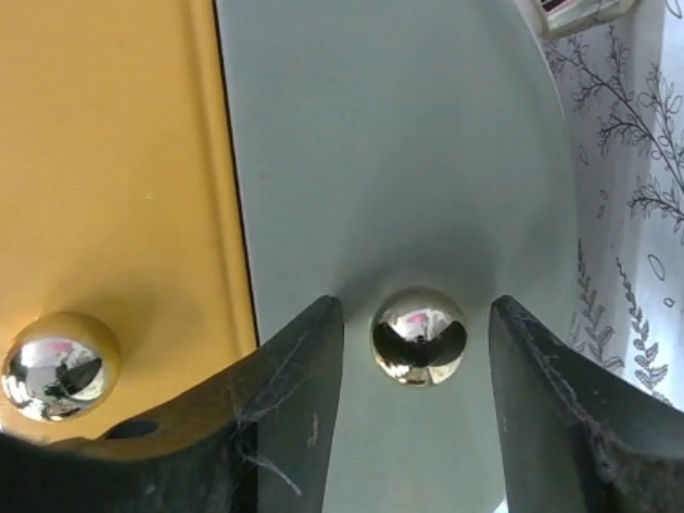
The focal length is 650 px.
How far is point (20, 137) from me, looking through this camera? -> 12.9 cm
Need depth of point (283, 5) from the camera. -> 12.1 cm
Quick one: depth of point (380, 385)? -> 16.1 cm
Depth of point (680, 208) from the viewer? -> 13.4 cm
